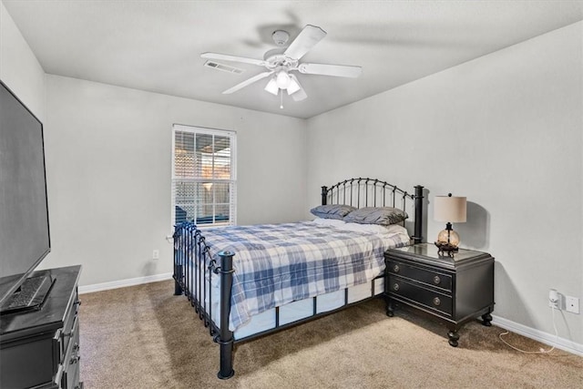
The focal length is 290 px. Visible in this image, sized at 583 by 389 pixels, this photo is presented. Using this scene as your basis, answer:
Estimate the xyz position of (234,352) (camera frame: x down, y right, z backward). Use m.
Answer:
(1.25, -0.45, -2.27)

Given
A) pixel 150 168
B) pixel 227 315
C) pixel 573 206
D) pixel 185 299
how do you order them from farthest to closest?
pixel 150 168
pixel 185 299
pixel 573 206
pixel 227 315

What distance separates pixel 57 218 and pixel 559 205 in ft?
16.6

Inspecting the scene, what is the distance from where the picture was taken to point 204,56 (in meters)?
2.15

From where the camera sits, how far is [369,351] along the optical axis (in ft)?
7.52

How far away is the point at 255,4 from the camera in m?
2.03

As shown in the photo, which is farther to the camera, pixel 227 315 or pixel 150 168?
pixel 150 168

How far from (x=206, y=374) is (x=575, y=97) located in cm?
351

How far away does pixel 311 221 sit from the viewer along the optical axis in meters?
4.25

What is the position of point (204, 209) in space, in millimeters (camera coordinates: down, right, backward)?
(222, -1325, -4375)

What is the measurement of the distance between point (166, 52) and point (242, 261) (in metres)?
2.15

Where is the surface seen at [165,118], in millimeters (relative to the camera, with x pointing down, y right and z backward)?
(-1054, -1759, -4004)

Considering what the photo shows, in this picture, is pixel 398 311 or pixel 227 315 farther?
pixel 398 311

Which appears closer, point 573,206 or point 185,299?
point 573,206

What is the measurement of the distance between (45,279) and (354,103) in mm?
4002

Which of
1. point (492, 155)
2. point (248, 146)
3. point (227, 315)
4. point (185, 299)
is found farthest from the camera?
point (248, 146)

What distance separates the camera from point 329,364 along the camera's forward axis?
2.11 m

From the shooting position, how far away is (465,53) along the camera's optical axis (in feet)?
9.09

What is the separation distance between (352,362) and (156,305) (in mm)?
2164

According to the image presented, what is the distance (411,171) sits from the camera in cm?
351

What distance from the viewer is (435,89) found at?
3.24 metres

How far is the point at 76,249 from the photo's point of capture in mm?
3475

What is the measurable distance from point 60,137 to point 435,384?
4405mm
